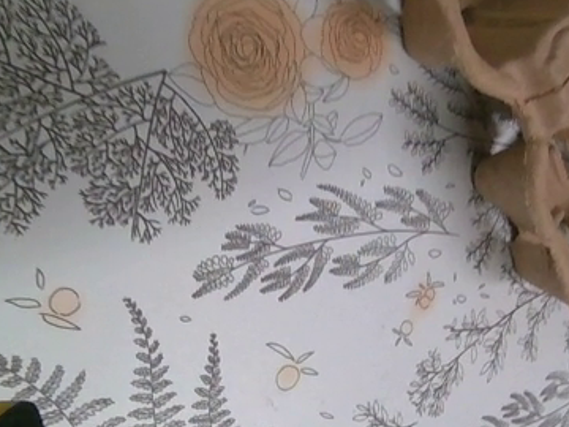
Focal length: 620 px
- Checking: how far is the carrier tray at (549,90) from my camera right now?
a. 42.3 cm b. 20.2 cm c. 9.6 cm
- b
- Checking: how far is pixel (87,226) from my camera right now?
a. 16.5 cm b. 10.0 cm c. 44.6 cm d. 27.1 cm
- a
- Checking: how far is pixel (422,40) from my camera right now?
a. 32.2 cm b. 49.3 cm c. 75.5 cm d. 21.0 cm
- d
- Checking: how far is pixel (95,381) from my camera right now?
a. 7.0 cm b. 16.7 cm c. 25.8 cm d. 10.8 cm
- b
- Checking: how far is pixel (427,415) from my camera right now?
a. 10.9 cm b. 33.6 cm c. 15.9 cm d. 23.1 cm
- d
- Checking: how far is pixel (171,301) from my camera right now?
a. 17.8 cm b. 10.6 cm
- a
